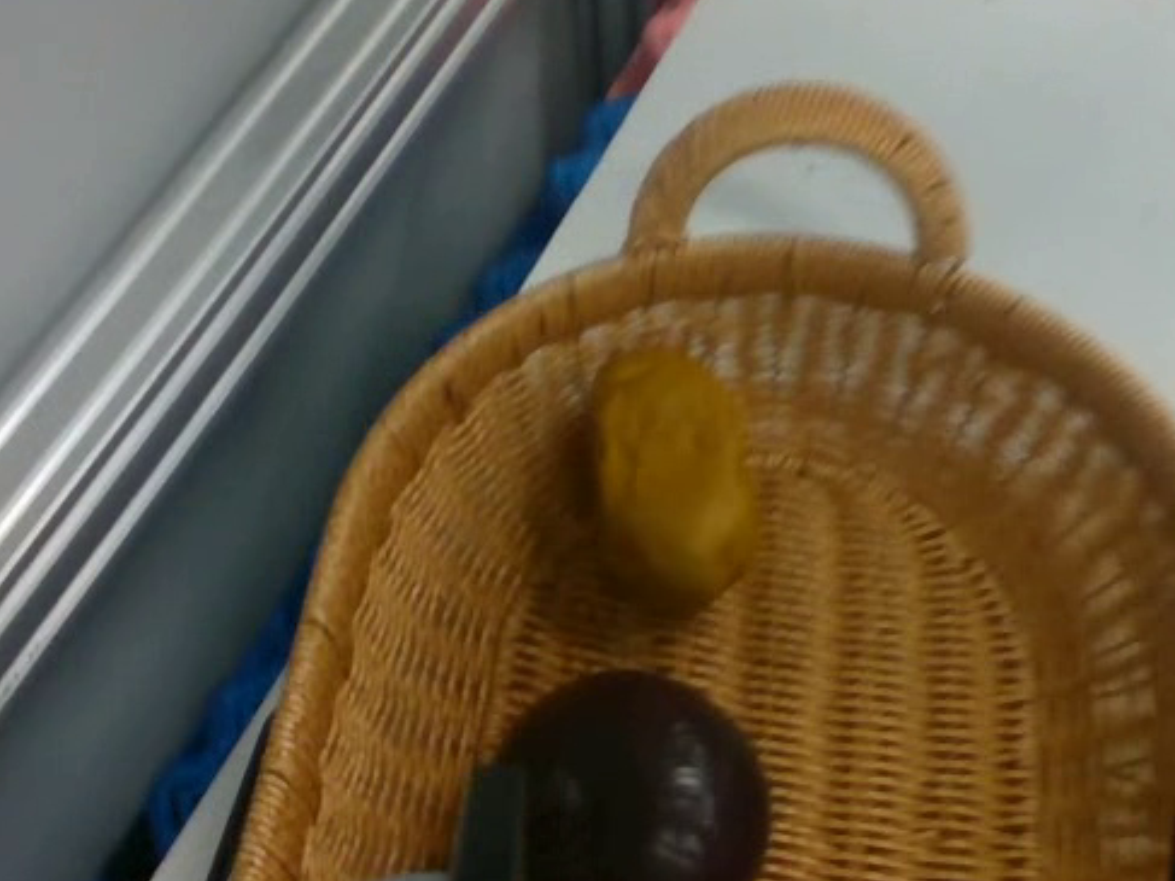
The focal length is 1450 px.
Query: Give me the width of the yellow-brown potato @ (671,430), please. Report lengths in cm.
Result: 4.7 cm wide.
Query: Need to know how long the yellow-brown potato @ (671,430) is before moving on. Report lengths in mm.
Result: It's about 85 mm long.
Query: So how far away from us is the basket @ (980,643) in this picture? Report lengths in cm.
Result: I'd estimate 47.3 cm.
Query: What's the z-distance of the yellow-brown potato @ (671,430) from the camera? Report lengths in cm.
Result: Around 45.3 cm.
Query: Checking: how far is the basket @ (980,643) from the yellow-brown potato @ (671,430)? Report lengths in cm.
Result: I get 12.3 cm.
